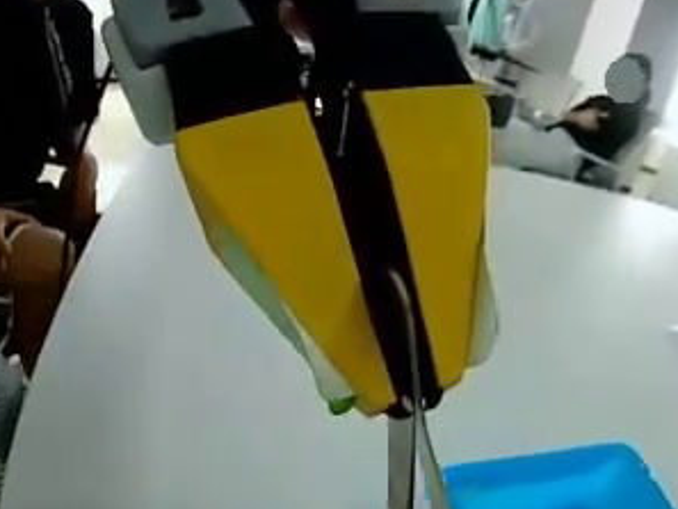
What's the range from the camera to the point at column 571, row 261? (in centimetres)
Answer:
The depth is 52.3 cm.
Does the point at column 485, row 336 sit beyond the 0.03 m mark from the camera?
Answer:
yes
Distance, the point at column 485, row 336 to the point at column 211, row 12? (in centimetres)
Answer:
Roughly 7.6 cm in a straight line.
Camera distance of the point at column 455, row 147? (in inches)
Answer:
Roughly 2.9 in.
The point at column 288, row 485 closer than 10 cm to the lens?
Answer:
no
